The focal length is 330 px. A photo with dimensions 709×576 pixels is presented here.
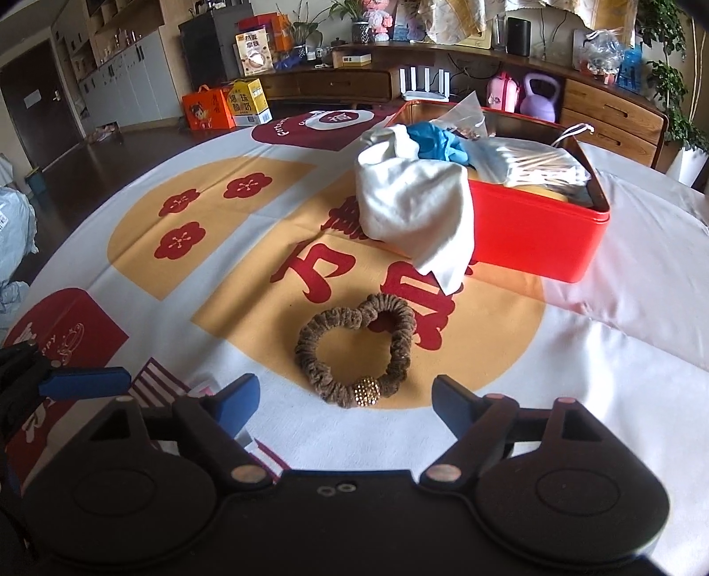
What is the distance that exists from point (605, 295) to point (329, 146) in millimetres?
337

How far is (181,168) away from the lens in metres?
0.406

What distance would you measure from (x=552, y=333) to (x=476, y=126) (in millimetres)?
188

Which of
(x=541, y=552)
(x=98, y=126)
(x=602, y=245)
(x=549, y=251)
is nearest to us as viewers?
(x=541, y=552)

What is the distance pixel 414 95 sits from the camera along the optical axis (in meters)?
1.415

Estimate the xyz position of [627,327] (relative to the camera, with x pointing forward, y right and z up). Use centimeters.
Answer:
(16.6, 19.3, -1.7)

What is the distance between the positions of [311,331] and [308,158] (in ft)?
0.831

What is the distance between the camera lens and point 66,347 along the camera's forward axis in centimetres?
20.8

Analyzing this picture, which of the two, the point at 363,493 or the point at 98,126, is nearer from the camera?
the point at 363,493

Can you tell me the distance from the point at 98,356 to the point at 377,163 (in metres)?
0.250

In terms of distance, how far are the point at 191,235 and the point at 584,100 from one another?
151.5 cm

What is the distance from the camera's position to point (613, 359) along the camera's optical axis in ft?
0.489

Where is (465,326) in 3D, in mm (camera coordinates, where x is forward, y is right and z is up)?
(186, 70, -14)

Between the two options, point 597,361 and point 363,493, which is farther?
point 597,361

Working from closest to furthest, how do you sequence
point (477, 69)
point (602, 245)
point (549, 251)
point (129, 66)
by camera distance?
point (549, 251), point (602, 245), point (477, 69), point (129, 66)

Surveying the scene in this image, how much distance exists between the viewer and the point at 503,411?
8.3 cm

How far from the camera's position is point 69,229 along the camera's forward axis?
150.3cm

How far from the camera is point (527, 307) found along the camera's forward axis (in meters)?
0.183

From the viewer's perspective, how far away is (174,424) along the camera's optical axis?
7.9 cm

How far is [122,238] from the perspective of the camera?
11.98 inches

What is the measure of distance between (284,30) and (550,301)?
2.292 meters

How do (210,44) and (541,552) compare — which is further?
(210,44)

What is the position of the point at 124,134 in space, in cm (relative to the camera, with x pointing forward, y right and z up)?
(276.2, -254.5, 191.1)
